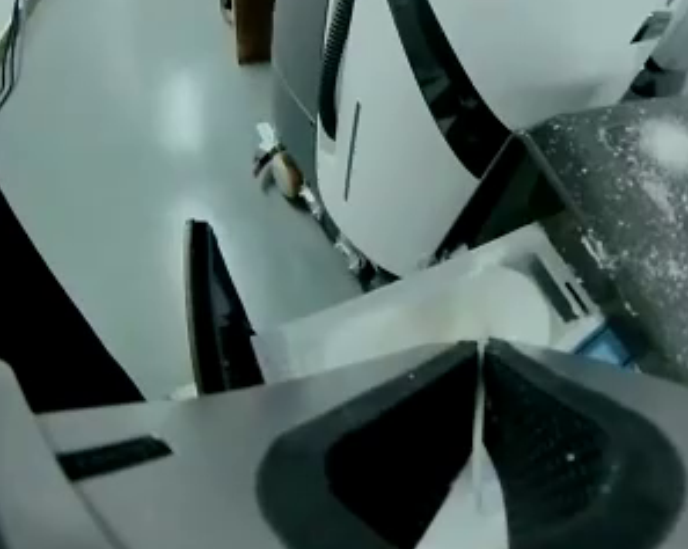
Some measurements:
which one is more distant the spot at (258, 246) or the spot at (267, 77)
Depth comparison of the spot at (258, 246) and the spot at (267, 77): the farther is the spot at (267, 77).
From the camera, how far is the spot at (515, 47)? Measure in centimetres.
Relative to the camera, the spot at (515, 47) sits at a depth of 29.2 centimeters.
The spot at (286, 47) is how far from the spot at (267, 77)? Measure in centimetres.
The real-world distance between the spot at (267, 77) and the spot at (286, 47) is approximately 77.8 centimeters.
